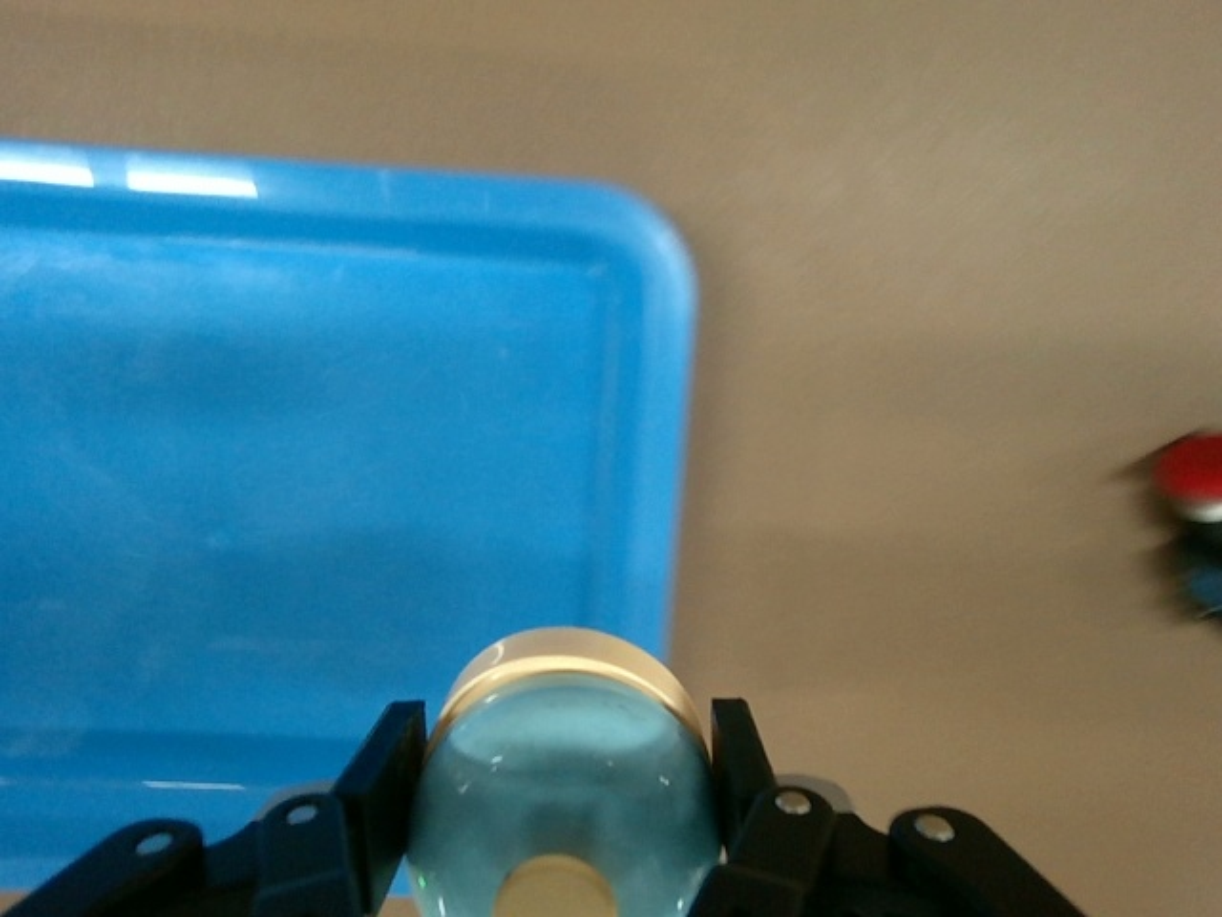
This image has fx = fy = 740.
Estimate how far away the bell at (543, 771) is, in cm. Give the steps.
Real size ≈ 5.3 cm
Endpoints: (422, 771), (709, 771)
Size in the image = 709 - 422 = 287 px
Distance from the camera = focal length * real size / size in the image = 740 * 5.3 / 287 = 13.7 cm
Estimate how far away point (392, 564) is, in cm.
27.9
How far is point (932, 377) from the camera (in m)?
0.273
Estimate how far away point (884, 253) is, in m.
0.262
